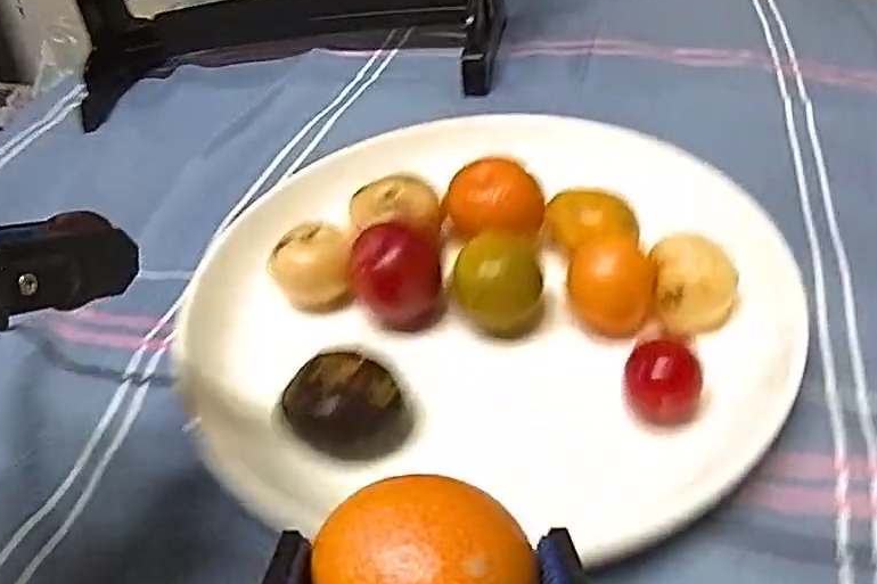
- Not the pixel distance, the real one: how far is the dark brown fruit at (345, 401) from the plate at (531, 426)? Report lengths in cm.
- 6.9 cm
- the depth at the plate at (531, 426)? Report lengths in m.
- 0.257 m
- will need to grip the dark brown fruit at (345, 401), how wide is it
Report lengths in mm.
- 45 mm
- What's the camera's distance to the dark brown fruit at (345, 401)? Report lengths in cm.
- 24.3 cm
